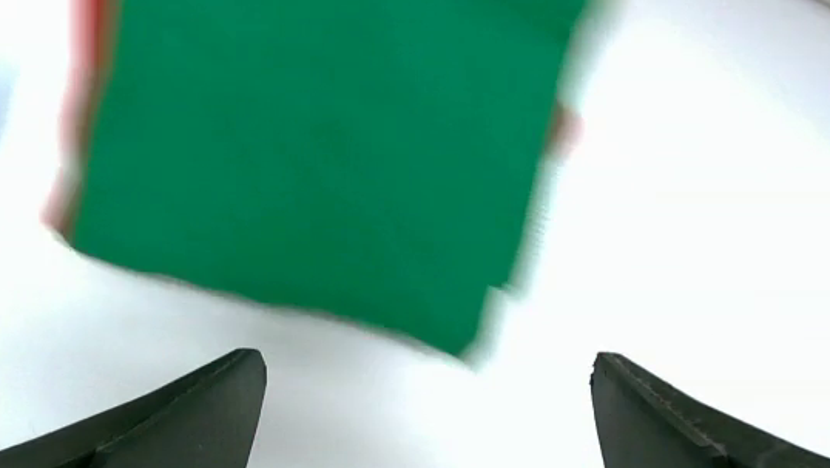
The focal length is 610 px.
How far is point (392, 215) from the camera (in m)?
0.31
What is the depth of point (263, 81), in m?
0.30
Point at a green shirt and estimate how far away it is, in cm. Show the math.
Pixel: (321, 121)
Endpoints: (112, 35), (543, 151)
Span in pixels = sqrt((543 - 112)^2 + (151 - 35)^2) = 446 px
Physical span: about 22.1 cm
Depth = focal length * physical span / span in pixels = 610 * 22.1 / 446 = 30.2 cm
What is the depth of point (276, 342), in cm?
33.0
